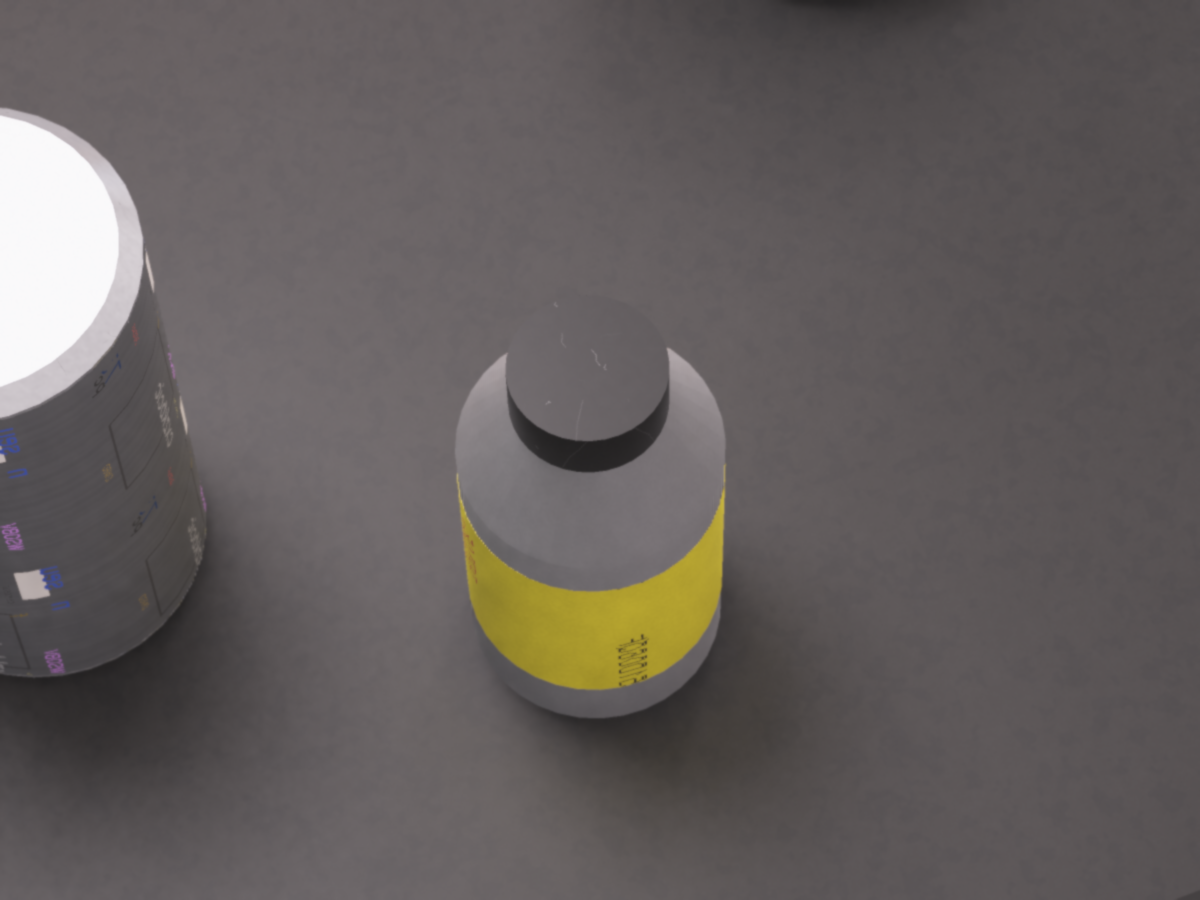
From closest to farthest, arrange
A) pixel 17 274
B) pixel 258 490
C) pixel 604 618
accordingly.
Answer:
pixel 17 274, pixel 604 618, pixel 258 490

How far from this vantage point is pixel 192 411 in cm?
85.4

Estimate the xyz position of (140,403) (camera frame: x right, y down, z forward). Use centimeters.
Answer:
(-8.6, -0.9, 75.5)

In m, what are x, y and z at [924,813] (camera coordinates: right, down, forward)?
(0.065, 0.073, 0.811)

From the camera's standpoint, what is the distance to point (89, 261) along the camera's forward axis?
0.730 meters

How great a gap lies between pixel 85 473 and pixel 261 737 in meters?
0.090

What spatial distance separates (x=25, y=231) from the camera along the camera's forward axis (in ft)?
2.406

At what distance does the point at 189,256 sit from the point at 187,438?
77 millimetres

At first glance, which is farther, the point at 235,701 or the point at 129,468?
the point at 235,701

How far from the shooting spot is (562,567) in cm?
75.7

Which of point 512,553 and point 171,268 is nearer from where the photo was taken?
point 512,553

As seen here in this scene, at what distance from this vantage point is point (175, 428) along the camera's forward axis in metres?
0.786

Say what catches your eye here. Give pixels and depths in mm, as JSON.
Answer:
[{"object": "bottle", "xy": [592, 511], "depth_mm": 750}]

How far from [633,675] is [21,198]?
0.522ft

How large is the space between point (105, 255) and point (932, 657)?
0.199 m

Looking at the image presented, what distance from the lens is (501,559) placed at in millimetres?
768

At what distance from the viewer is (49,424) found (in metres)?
0.730

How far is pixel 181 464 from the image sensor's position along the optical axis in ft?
2.615
